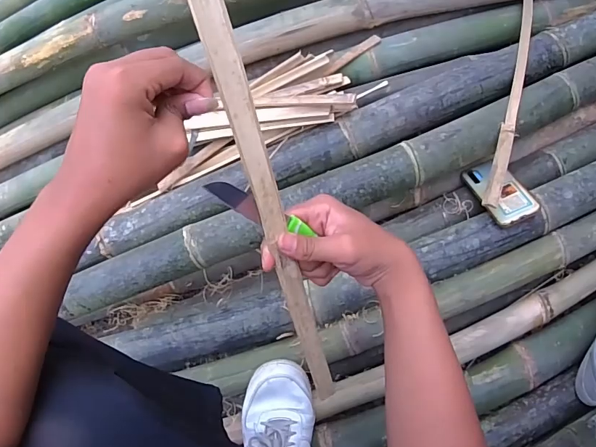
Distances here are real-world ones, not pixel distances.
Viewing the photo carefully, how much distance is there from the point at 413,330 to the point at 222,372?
0.37 meters

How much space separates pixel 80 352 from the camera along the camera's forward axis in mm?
339

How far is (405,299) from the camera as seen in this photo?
1.299 feet

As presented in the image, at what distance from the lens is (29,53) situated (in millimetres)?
764

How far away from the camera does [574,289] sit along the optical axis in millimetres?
622

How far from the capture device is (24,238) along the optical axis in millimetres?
247

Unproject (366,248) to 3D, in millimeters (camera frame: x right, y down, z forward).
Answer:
(59, 21, 379)

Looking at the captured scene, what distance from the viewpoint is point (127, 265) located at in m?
0.66

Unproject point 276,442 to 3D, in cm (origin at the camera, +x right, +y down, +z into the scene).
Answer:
(-2.0, 29.9, 55.7)

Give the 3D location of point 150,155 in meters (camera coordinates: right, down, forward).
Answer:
(-0.092, -0.043, 0.267)

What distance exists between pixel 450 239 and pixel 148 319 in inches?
20.57

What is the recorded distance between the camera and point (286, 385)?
1.977ft

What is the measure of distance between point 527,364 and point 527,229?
208mm

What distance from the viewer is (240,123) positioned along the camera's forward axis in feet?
1.03

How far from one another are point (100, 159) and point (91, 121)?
0.03 meters

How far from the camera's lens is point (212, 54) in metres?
0.28
